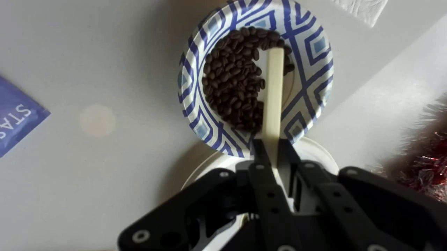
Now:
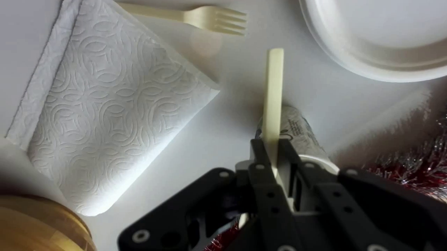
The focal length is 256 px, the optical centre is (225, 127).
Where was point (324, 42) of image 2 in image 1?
out of view
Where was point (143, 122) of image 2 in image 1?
out of view
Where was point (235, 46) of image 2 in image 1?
out of view
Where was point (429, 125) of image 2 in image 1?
out of view
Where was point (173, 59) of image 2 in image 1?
out of view
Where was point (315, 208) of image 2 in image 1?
on the gripper
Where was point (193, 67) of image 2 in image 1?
out of view
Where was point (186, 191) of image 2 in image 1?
on the gripper
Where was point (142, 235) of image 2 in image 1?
on the gripper
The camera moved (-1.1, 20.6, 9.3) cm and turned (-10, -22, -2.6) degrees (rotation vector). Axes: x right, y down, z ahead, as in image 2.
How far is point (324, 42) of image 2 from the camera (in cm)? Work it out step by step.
In image 1: out of view, so can't triangulate
Depth ≈ 24.9 cm
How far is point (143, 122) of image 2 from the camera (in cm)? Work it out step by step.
In image 1: out of view, so can't triangulate
Depth ≈ 31.9 cm
